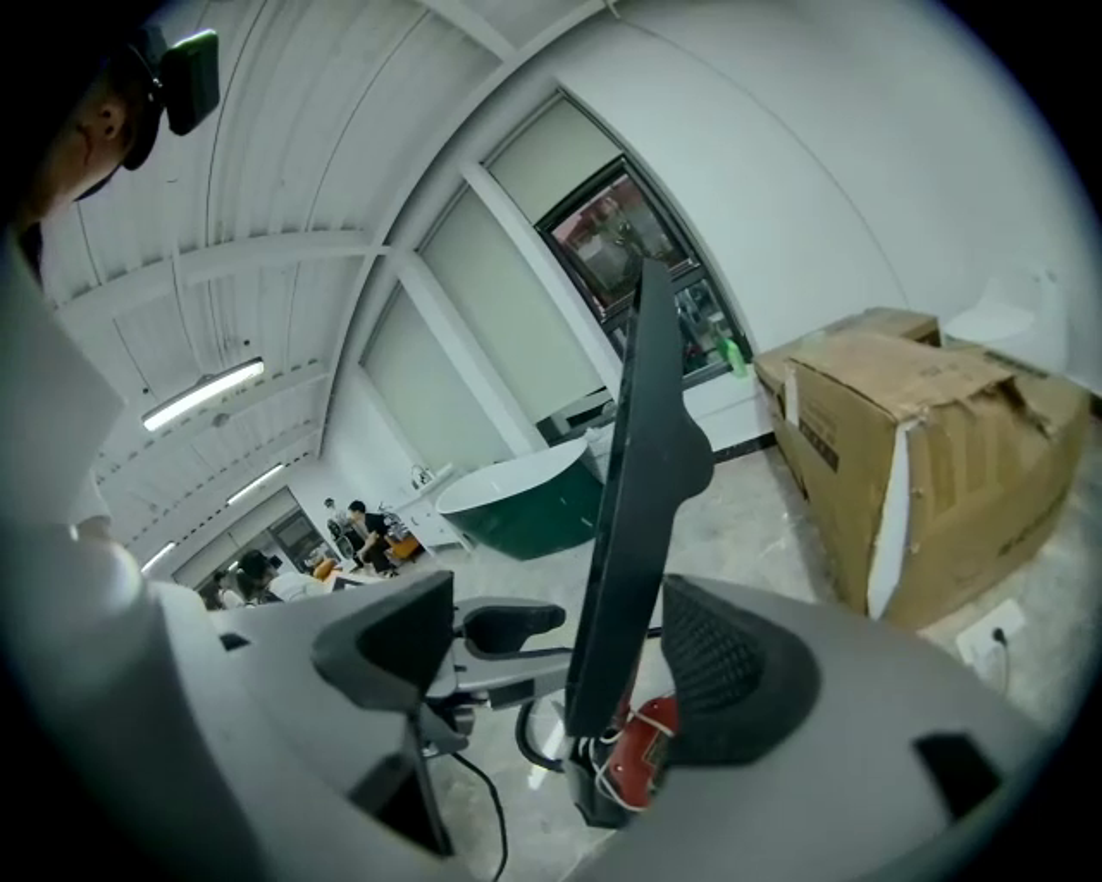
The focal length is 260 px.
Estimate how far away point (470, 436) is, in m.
2.445
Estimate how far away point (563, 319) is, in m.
1.592
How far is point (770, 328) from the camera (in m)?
0.979
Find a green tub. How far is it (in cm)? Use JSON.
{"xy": [529, 507], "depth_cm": 144.3}
